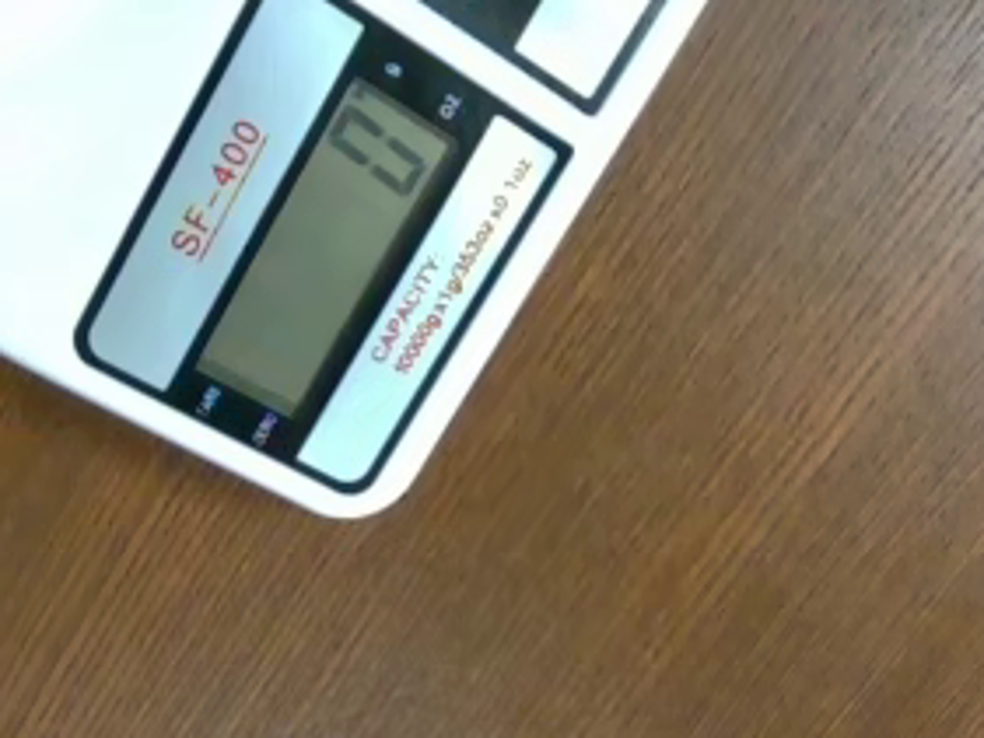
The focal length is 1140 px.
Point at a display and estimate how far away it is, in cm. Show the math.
Pixel: (376, 159)
Endpoints: (246, 395), (404, 110)
Span in pixels = √((404 − 246)² + (395 − 110)²) = 326 px
Actual span ≈ 5.1 cm
Depth = focal length × actual span / span in pixels = 1140 × 5.1 / 326 = 17.8 cm
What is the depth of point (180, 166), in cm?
17.4
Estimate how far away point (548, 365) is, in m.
0.209
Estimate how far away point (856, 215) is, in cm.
20.4
